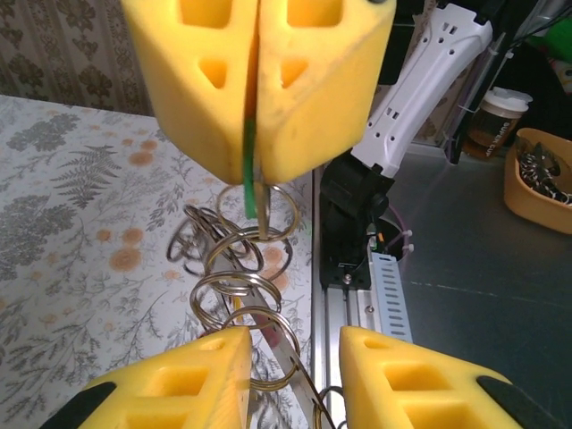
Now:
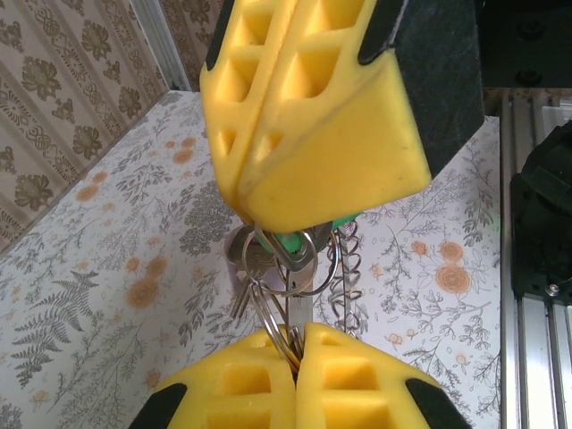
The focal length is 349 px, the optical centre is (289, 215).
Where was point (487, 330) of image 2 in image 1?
[301, 319]
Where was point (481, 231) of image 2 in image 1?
[297, 236]
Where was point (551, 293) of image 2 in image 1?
[347, 282]
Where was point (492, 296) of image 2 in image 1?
[305, 290]
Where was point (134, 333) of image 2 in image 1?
out of view
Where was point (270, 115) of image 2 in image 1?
moved
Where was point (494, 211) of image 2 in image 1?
[307, 218]
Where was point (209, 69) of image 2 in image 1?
moved
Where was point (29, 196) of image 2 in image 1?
out of view
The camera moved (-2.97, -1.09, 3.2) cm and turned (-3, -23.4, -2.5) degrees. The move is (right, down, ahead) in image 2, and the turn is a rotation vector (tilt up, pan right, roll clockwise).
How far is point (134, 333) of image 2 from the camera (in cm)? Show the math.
Match in image 1: out of view, so can't triangulate
Estimated depth: about 43.2 cm
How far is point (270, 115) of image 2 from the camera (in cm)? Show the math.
Match in image 1: it moved, so can't triangulate
Estimated depth: about 6.8 cm
